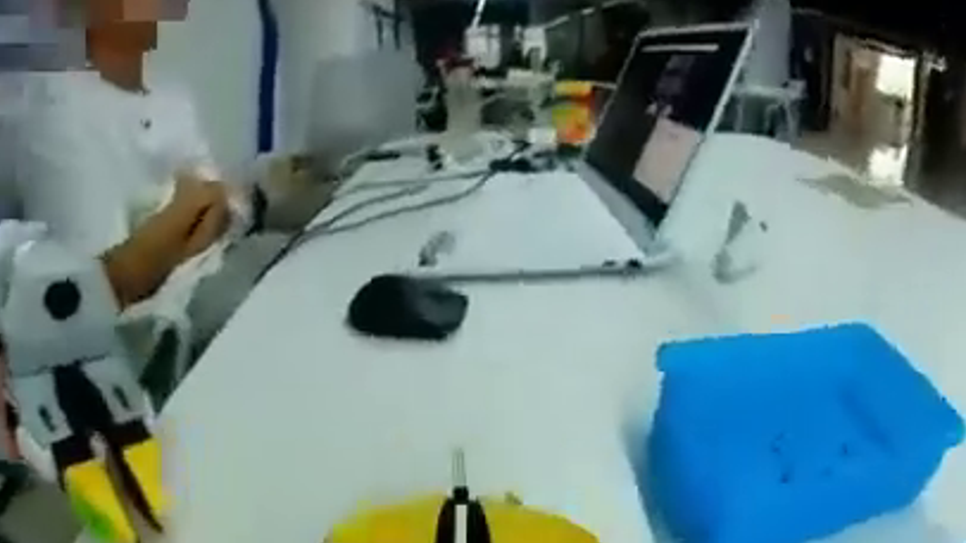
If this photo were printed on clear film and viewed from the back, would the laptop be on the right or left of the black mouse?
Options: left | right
left
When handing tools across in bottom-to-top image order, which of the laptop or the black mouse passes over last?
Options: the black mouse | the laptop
the laptop
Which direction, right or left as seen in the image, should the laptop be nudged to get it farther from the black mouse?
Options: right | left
right
